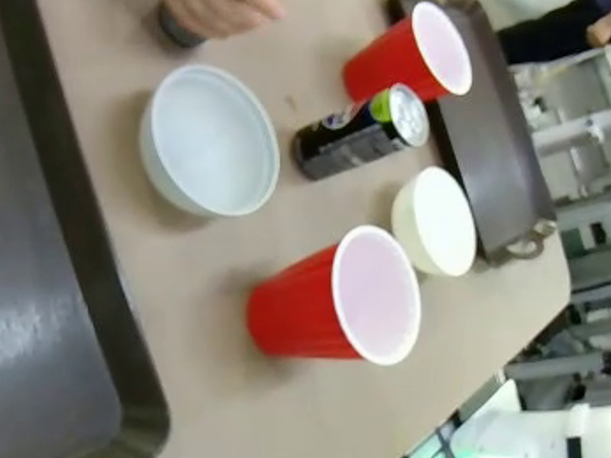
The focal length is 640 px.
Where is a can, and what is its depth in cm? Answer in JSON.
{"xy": [360, 134], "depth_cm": 49.9}
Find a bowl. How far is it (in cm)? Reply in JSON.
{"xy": [208, 138], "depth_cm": 47.7}
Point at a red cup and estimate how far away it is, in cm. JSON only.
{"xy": [423, 53], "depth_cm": 55.2}
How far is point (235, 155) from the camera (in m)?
0.487
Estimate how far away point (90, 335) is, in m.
0.399
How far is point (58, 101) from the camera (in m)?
0.381
